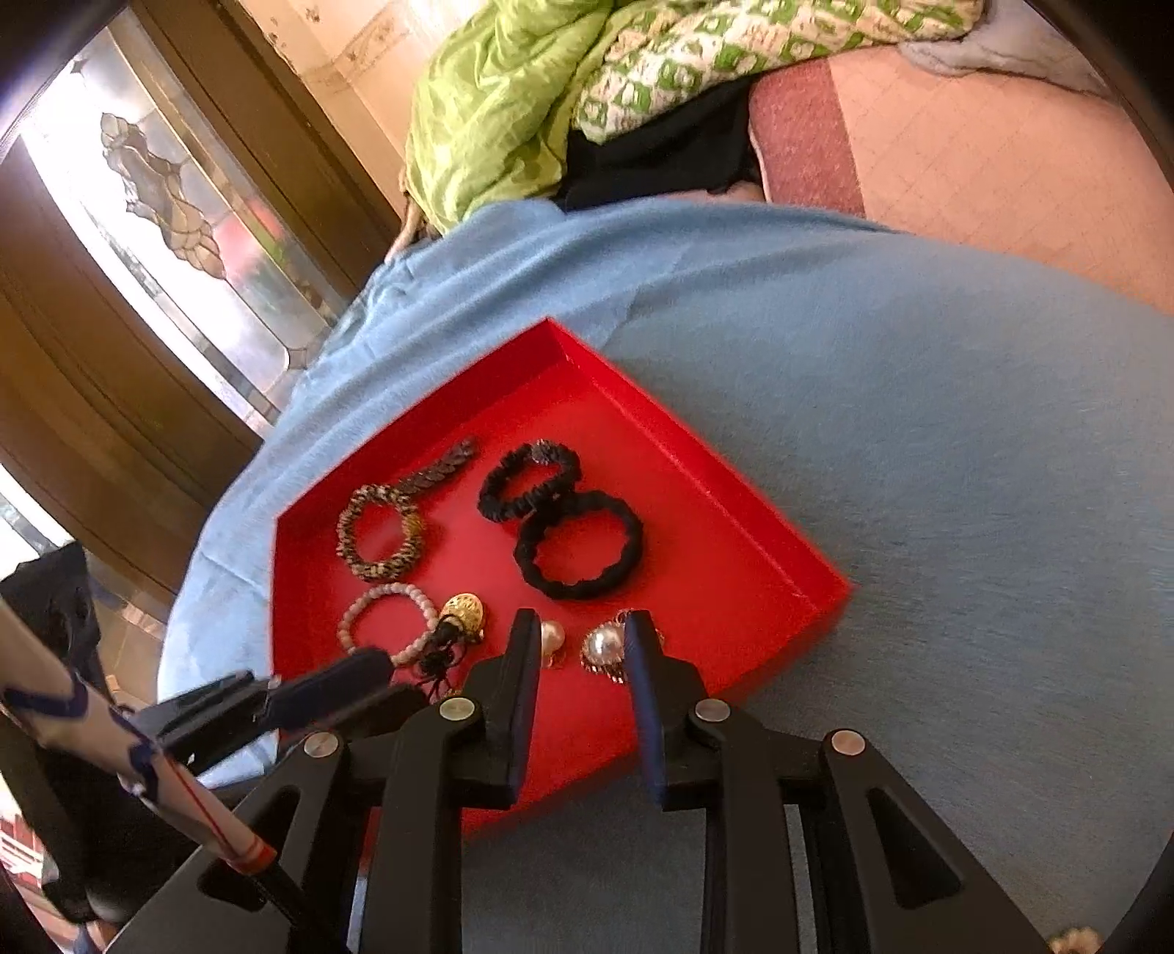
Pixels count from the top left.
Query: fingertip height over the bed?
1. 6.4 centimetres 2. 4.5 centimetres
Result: 2.
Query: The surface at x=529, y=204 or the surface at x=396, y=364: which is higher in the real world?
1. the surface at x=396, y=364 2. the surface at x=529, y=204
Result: 2.
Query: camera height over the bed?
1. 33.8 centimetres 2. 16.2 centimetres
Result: 2.
